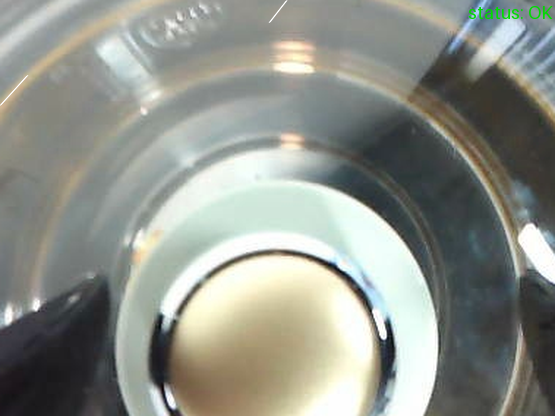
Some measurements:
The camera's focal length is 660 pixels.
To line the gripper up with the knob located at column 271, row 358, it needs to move 8 millimeters left.
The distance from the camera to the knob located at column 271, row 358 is 126 millimeters.
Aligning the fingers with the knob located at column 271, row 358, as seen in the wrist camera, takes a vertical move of 8 millimeters down.
